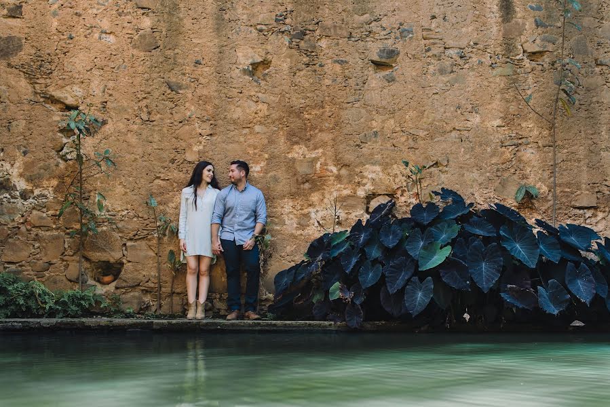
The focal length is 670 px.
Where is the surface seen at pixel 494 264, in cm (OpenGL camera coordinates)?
(162, -52, -566)

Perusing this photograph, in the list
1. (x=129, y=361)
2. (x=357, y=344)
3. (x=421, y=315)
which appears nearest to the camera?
(x=129, y=361)

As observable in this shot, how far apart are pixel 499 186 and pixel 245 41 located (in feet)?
9.81

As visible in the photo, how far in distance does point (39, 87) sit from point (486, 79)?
4523mm

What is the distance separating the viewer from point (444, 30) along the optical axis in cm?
691

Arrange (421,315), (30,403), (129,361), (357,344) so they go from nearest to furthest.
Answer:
(30,403) < (129,361) < (357,344) < (421,315)

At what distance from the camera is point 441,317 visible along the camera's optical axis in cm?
587

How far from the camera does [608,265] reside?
6070 millimetres

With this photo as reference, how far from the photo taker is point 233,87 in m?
6.80

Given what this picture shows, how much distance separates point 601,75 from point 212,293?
181 inches

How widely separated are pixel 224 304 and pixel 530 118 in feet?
12.0

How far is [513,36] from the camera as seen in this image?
6.87 meters

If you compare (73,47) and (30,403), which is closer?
(30,403)

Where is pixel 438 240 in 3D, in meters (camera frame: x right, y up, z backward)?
(1.16, -0.32, -5.79)

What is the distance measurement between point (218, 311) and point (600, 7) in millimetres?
5067

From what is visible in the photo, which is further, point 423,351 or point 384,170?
point 384,170

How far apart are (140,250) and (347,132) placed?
2.41 meters

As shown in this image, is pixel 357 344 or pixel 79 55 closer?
pixel 357 344

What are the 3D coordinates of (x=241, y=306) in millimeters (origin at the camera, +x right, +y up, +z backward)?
(-623, -1015, -6566)

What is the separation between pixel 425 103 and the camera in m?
6.85

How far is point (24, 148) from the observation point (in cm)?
658

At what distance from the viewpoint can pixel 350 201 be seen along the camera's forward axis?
6.79 meters

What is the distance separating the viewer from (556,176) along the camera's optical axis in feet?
22.2
